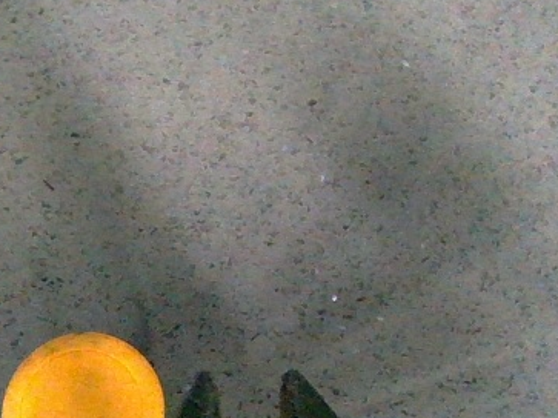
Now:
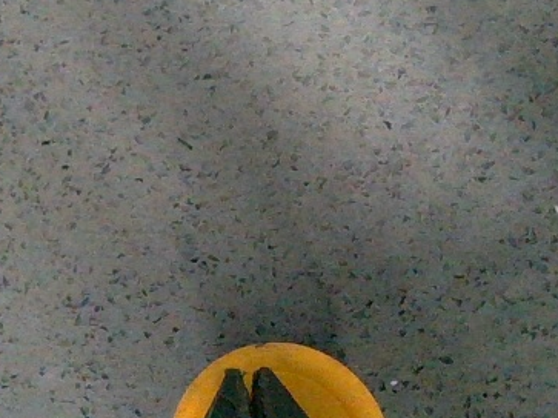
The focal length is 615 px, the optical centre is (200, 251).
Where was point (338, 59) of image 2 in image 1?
[177, 138]
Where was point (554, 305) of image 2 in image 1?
[306, 339]
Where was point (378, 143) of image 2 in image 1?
[199, 207]
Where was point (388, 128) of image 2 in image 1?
[207, 196]
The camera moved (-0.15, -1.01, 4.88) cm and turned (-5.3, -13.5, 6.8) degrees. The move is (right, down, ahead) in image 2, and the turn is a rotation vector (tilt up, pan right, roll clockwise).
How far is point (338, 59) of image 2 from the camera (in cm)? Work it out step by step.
Match in image 1: (177, 138)
Lens distortion: small
Corrected for the turn = (177, 138) rotated by (5.3, 13.5, -6.8) degrees = (307, 70)
Shift in x = 307 - 338 = -31 px
Pixels from centre = 307 - 200 = 107 px
Depth = (focal length × move right - pixels from centre × move ahead) / shift = (615 × (-0.15) - 107 × 4.88) / (-31) = (-92.25 - 522.16) / (-31) = -614.41 / (-31) = 19.8 cm
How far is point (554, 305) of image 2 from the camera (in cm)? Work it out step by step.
Match in image 1: (306, 339)
Lens distortion: small
Corrected for the turn = (306, 339) rotated by (5.3, 13.5, -6.8) degrees = (470, 263)
Shift in x = 470 - 554 = -84 px
Pixels from centre = 470 - 200 = 270 px
Depth = (focal length × move right - pixels from centre × move ahead) / shift = (615 × (-0.15) - 270 × 4.88) / (-84) = (-92.25 - 1317.6) / (-84) = -1409.85 / (-84) = 16.8 cm
